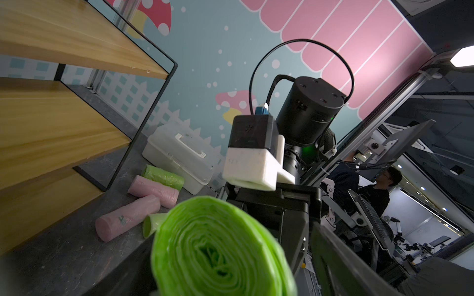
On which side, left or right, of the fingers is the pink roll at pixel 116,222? Left
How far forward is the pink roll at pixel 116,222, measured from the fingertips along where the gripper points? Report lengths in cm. 18.6 centimeters
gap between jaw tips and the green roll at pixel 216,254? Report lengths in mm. 30 millimeters
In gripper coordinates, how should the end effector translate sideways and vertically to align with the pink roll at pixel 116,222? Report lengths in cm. Left: 26.7 centimeters, down: 21.7 centimeters
